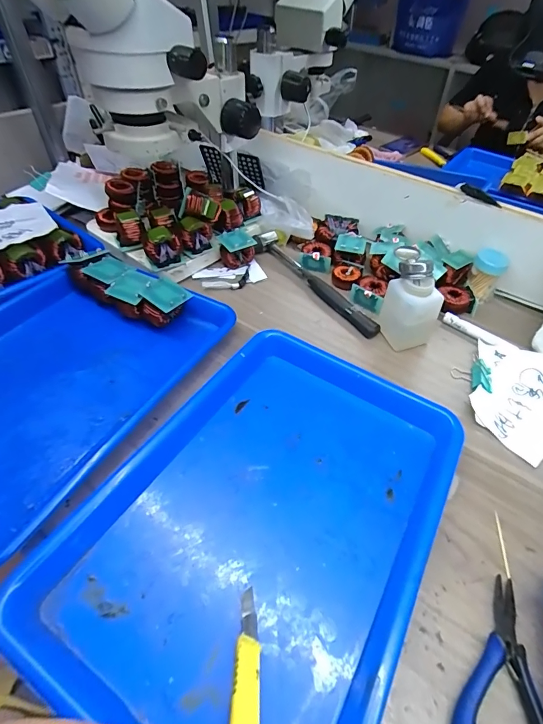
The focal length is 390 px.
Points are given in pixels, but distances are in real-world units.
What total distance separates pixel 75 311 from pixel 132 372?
14.4cm

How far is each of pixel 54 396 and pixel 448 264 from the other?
21.04 inches

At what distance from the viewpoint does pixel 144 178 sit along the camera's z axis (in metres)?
0.626

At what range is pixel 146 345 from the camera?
497 millimetres

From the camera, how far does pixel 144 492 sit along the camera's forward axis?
37.4cm

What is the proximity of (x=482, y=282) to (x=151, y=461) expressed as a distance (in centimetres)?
49.9

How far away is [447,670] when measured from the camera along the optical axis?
0.292 metres

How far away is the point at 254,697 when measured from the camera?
0.898 ft

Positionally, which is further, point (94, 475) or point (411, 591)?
point (94, 475)

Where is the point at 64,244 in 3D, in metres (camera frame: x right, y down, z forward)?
(-0.285, -0.169, 0.561)

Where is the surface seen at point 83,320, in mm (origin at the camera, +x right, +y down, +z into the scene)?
(-237, -59, 527)

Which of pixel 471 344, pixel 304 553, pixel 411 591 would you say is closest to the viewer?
pixel 411 591

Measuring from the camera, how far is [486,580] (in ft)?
1.062

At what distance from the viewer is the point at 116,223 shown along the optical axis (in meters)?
0.609

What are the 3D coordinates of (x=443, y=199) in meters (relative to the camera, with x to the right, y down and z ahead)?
(0.258, -0.243, 0.526)

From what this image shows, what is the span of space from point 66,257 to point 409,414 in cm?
50.1

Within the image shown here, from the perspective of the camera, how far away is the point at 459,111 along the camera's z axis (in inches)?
40.15

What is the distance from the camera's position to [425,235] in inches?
22.93

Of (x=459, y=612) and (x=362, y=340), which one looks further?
(x=362, y=340)

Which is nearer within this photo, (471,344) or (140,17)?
(140,17)

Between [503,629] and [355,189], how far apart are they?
587 mm

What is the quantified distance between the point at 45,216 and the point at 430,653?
677 millimetres

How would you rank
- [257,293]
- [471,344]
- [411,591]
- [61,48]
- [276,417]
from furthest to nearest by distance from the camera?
[61,48] → [257,293] → [471,344] → [276,417] → [411,591]
